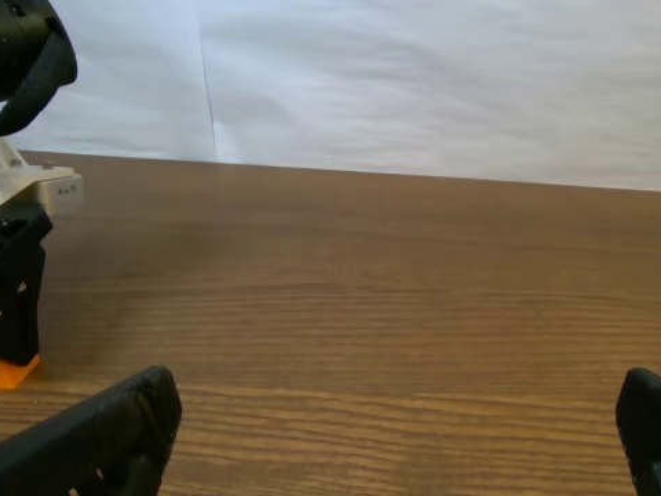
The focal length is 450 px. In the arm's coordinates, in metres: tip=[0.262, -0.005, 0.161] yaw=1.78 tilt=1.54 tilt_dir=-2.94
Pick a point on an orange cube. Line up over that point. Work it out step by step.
Orange cube: at (0, 371)
Going straight down, the gripper lands: below the picture
Error right in the picture ≈ -0.246 m
Error up in the picture ≈ 0.133 m
Picture right, in the arm's axes = (cos(yaw), sin(yaw)) = (cos(1.78), sin(1.78)) = (-0.208, 0.978)
Picture up, in the arm's axes = (-sin(yaw), cos(yaw)) = (-0.978, -0.208)
Move = error right · picture right + error up · picture up = -0.246 · (-0.208, 0.978) + 0.133 · (-0.978, -0.208) = (-0.079, -0.268) m
New position = tip + move = (0.262, -0.005) + (-0.079, -0.268) = (0.183, -0.273) m
Length of the move = √((-0.079)² + (-0.268)²) = 0.279 m
Lined up to begin with (within 0.02 m)? 0.279 ≥ 0.02, so no
